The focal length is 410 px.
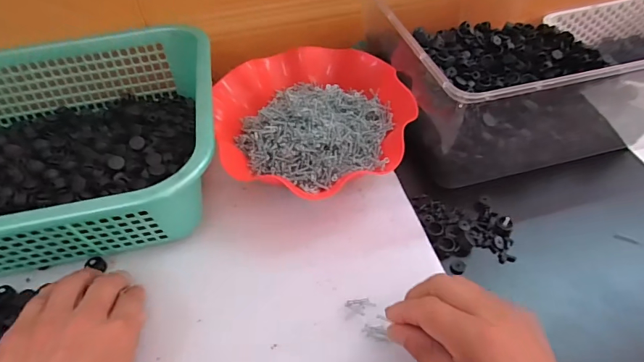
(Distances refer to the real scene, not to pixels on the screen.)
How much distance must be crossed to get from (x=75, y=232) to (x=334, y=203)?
0.24 metres

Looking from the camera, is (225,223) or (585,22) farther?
(585,22)

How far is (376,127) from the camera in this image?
0.43m

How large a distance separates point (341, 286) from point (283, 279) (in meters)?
0.06

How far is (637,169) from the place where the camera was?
18.56 inches

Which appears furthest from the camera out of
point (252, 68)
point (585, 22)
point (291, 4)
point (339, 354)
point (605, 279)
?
point (585, 22)

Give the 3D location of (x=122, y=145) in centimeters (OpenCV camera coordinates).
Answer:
(-22.5, -4.0, 45.7)

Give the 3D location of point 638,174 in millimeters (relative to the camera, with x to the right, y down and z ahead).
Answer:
(364, -8, 467)

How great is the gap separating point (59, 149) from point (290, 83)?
28.6cm

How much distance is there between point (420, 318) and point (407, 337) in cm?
3.1

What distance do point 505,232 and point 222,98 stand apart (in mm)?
344

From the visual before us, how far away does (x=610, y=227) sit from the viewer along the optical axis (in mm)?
415

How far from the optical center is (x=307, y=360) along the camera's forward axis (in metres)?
0.32

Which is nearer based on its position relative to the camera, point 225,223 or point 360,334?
point 360,334

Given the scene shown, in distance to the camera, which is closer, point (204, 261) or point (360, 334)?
point (360, 334)

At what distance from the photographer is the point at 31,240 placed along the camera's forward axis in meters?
0.35

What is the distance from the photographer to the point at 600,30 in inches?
28.91

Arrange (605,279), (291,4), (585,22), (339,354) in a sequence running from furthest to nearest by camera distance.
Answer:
(585,22), (291,4), (605,279), (339,354)

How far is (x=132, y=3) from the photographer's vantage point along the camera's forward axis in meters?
0.51

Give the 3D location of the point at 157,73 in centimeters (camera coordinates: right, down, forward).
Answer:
(-21.9, -14.3, 53.8)

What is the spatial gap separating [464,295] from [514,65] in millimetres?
387

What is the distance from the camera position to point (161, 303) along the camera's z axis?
1.188 feet

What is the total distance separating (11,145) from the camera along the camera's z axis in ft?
1.56
